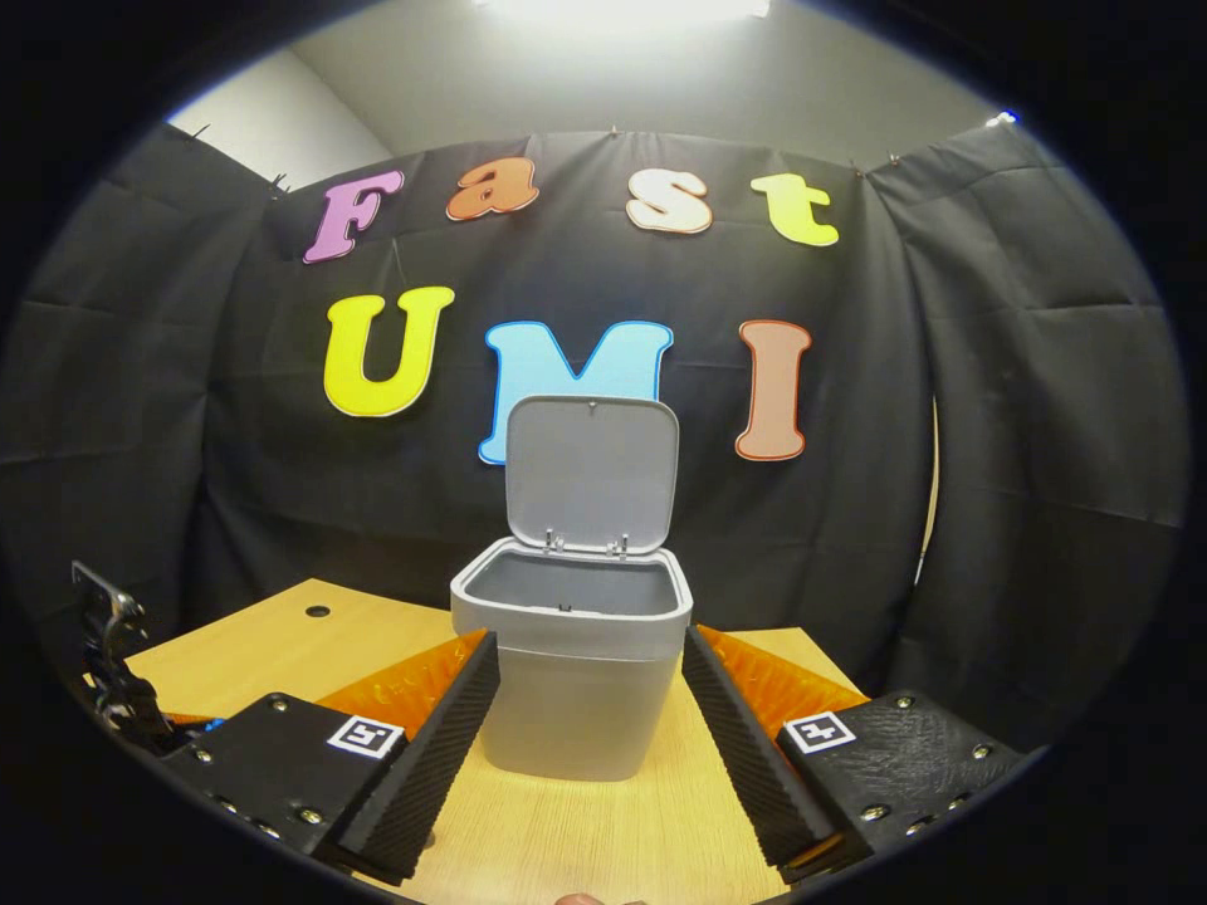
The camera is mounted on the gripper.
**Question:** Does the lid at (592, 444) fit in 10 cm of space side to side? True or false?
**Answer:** False

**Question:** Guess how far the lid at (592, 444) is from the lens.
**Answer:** It's roughly 17.2 in from the lens.

